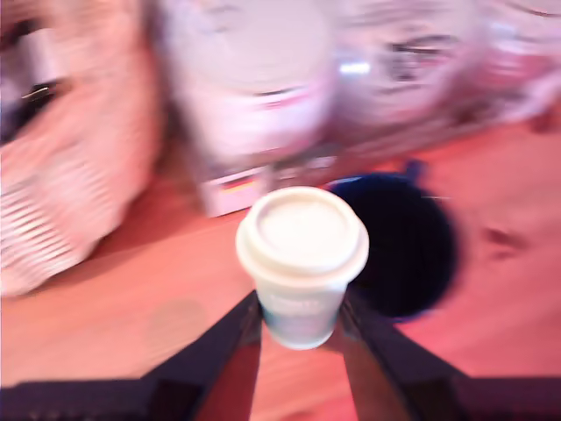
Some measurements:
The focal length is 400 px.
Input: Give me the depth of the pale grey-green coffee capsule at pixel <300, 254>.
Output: About 9.2cm from the camera.
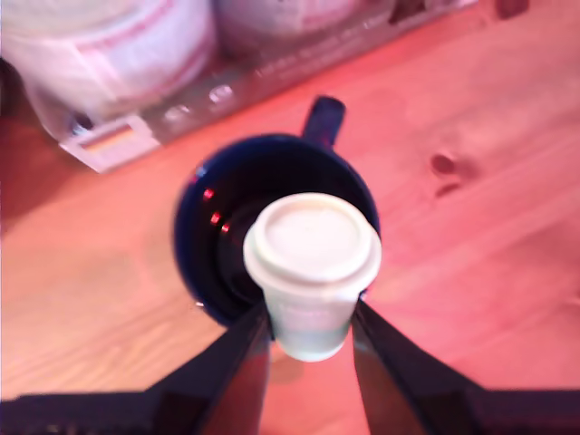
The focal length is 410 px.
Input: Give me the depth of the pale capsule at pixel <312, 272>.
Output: About 9.2cm from the camera.
